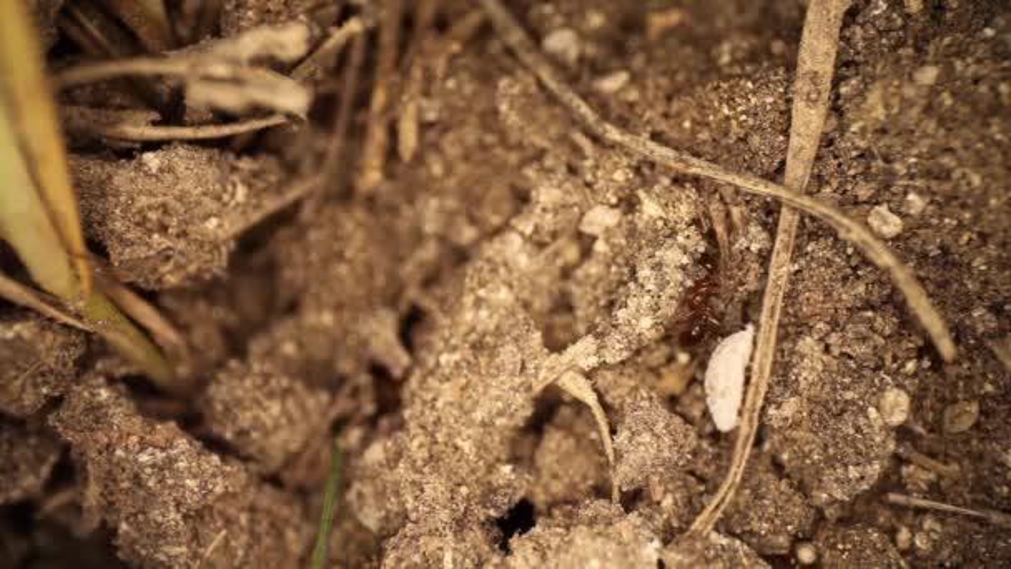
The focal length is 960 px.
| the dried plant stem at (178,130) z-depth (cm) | 5 |
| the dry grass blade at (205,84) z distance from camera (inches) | 2 |
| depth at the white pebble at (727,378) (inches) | 2 |
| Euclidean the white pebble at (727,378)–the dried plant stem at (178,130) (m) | 0.03 |
